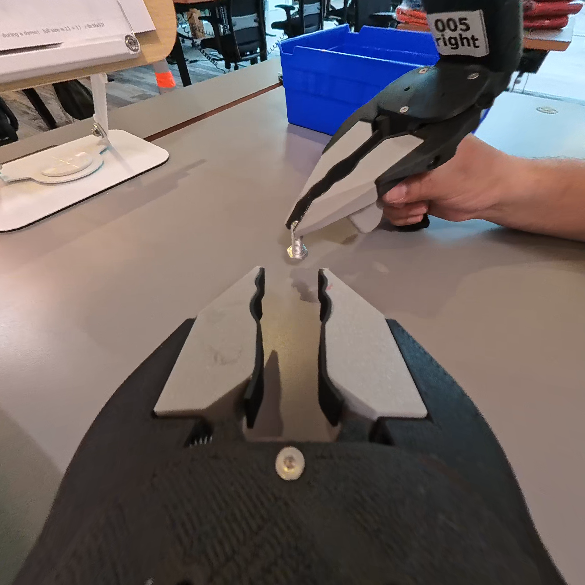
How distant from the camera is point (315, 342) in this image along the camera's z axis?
0.189 m

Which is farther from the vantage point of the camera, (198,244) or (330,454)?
(198,244)

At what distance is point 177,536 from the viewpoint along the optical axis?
0.134 ft

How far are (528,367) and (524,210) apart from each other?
148 millimetres

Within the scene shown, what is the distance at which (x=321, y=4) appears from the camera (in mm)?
2932

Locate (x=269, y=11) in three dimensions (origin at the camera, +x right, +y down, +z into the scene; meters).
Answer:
(-0.345, -4.281, 3.734)

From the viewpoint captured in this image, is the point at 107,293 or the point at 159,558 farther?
the point at 107,293

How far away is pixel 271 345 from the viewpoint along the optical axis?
18.8 cm

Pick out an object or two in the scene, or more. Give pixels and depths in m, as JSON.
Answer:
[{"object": "blue bin", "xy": [348, 82], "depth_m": 0.335}]

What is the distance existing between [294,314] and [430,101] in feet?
0.581

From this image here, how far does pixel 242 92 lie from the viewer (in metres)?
0.539

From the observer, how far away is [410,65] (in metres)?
0.283

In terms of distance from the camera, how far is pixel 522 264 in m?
0.237

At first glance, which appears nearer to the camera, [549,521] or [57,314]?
[549,521]

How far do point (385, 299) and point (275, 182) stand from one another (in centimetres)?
21.5

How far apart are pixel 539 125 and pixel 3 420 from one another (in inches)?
30.55

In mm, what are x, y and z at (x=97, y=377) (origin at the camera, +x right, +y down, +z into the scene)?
(-138, 60, 174)

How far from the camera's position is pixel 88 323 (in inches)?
7.85
